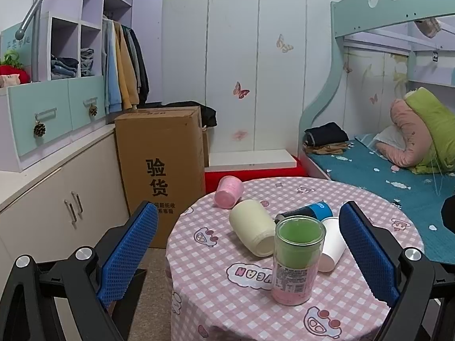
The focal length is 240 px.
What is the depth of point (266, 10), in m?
1.70
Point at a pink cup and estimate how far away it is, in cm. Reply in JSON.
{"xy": [228, 192], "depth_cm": 56.7}
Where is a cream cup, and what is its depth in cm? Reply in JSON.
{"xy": [253, 233], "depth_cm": 39.7}
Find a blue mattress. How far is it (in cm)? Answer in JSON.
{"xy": [426, 193], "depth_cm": 106.5}
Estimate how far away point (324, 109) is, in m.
1.94
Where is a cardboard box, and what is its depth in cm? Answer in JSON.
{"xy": [163, 166], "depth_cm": 119.0}
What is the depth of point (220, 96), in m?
1.83
